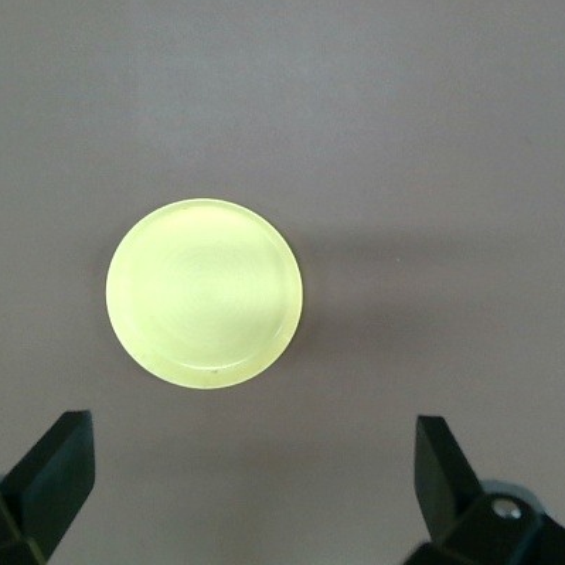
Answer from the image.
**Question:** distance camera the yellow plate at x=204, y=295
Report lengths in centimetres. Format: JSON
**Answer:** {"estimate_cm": 53.5}

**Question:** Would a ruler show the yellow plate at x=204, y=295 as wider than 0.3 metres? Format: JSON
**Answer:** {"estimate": false}

